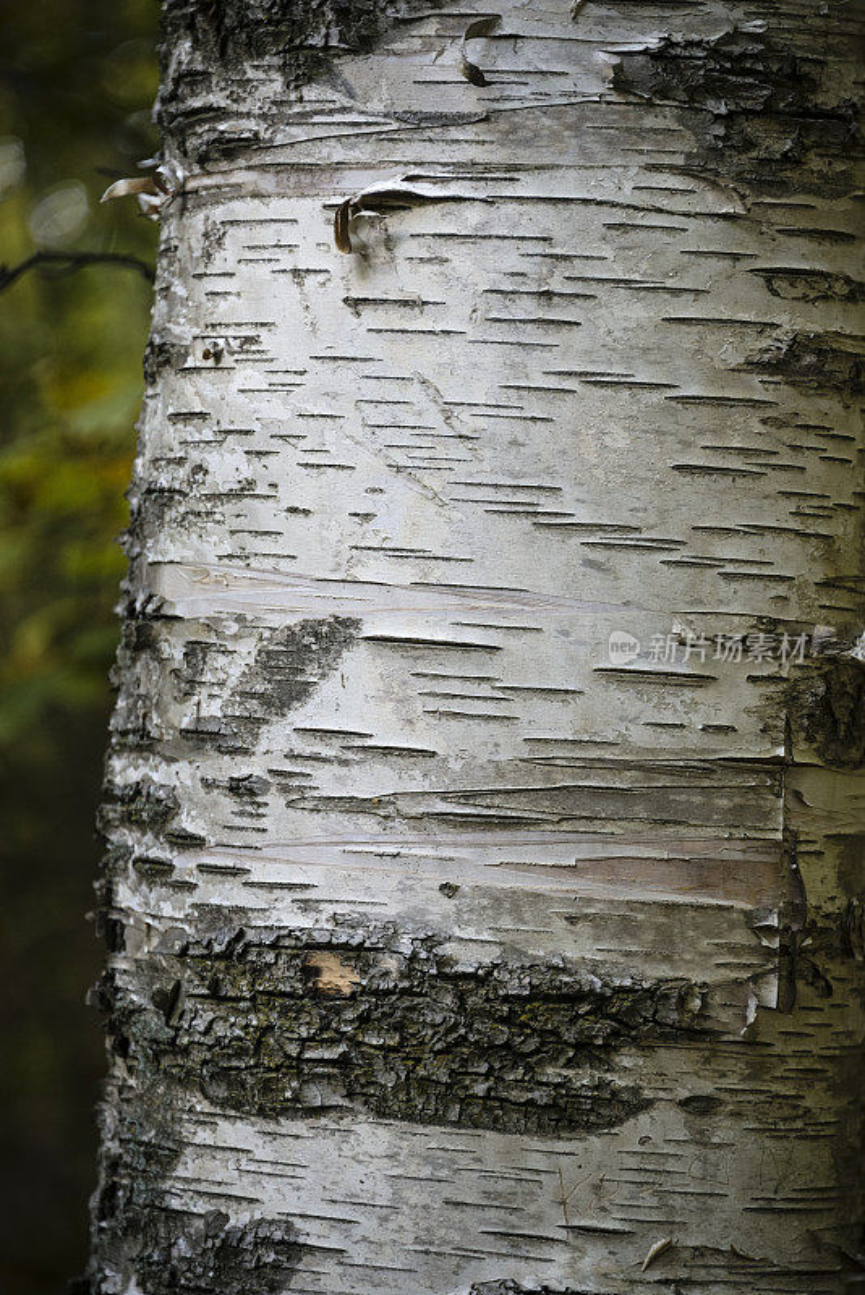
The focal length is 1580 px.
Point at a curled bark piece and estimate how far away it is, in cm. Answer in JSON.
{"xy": [378, 206], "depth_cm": 63.3}
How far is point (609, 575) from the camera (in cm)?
62.6
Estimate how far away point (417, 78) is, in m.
0.64
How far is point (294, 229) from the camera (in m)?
0.65
